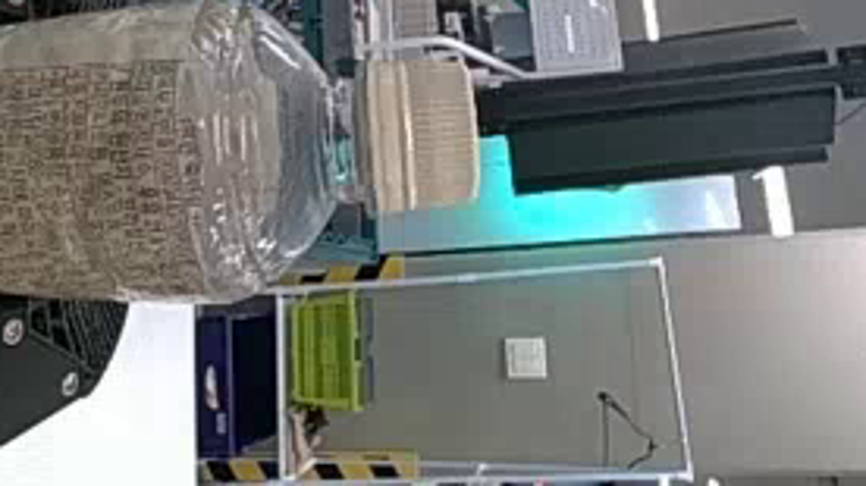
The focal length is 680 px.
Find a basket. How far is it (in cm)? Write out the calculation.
Position in the image: (331, 324)
Edges: (331, 296), (331, 409)
Size in the image = 409 - 296 = 113 px
Real size ~ 31.7 cm
Distance = focal length * real size / size in the image = 680 * 31.7 / 113 = 190.8 cm
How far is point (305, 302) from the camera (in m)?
2.024
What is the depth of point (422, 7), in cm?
762.5
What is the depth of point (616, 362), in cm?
209.0
